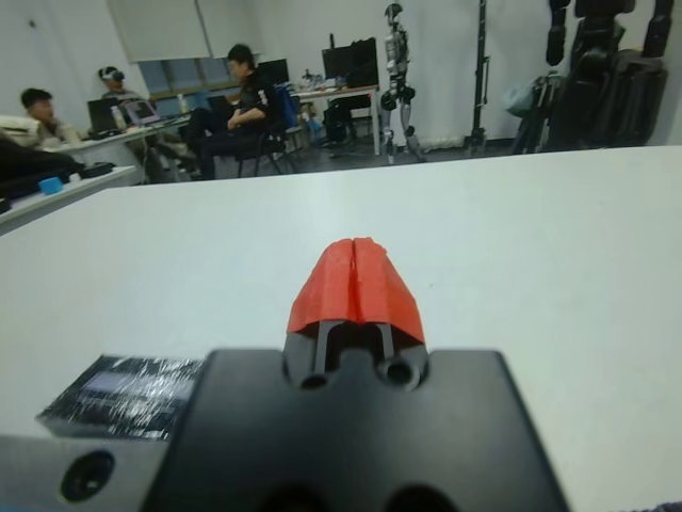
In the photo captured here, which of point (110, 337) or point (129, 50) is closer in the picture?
point (110, 337)

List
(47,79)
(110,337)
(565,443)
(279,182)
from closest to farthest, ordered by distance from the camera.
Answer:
(565,443) < (110,337) < (279,182) < (47,79)

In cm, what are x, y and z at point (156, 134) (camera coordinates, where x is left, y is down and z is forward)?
(166.0, -120.1, 269.0)

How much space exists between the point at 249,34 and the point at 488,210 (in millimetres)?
4181

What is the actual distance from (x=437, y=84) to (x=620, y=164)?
107.64 inches

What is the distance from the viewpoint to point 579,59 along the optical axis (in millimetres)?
1354

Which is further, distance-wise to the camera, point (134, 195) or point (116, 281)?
point (134, 195)

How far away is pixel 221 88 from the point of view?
3830mm

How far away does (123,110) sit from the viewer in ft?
8.137

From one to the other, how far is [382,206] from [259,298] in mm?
239

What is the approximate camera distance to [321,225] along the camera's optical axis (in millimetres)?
439

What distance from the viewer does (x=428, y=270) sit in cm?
31.0

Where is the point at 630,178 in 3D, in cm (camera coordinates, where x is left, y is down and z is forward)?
(-38.1, -13.3, 42.8)

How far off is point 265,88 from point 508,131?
206.4 cm

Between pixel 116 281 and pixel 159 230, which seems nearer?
pixel 116 281

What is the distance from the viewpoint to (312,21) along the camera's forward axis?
10.460 feet

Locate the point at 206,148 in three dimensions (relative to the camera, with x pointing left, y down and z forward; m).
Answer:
(1.182, -1.038, 2.588)

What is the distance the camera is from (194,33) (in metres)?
3.460

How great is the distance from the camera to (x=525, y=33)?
7.823 feet

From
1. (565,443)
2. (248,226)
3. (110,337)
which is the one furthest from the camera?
(248,226)

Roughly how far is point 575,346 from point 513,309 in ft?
0.160

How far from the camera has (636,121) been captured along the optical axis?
5.438ft

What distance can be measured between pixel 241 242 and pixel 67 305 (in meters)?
0.199
